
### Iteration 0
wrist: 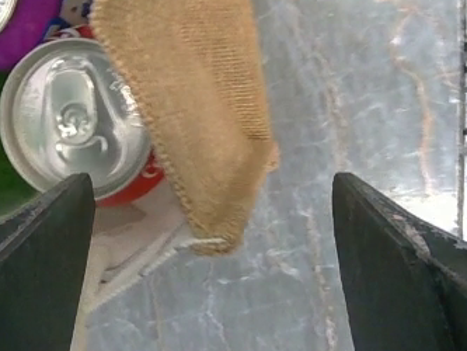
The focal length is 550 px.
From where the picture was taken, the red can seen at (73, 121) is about 7 inches away.

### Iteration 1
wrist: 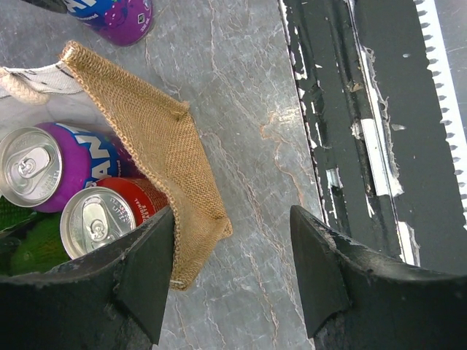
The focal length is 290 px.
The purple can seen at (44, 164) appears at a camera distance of 7 inches.
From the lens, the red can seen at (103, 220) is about 7 inches away.
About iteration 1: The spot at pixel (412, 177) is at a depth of 10 inches.
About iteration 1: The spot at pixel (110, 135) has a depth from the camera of 10 inches.

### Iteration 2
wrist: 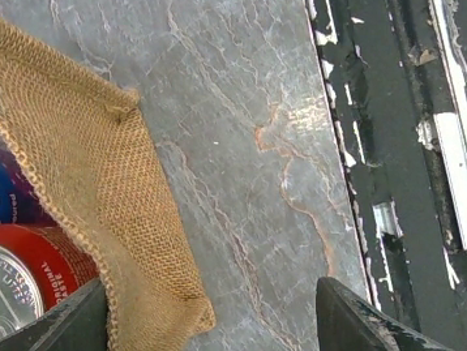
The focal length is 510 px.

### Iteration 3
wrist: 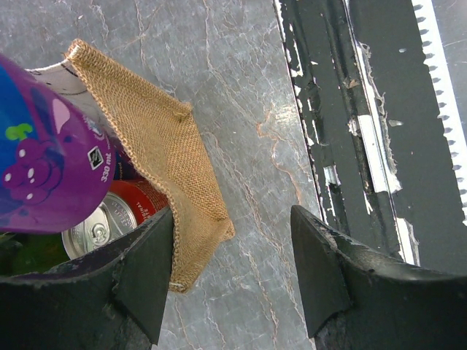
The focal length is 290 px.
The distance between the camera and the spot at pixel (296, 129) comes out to 10 inches.
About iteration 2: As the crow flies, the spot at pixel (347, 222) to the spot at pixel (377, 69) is 3 inches.

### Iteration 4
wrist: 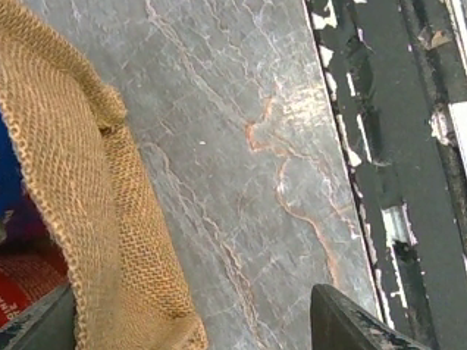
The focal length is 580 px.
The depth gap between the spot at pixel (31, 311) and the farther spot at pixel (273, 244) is 6 inches.
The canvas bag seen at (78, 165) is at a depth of 6 inches.
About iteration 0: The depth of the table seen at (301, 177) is 11 inches.
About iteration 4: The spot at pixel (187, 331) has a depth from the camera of 10 inches.
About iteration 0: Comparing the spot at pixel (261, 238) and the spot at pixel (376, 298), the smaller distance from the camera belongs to the spot at pixel (376, 298).
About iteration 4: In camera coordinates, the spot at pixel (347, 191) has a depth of 11 inches.
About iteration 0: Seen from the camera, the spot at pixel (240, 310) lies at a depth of 12 inches.
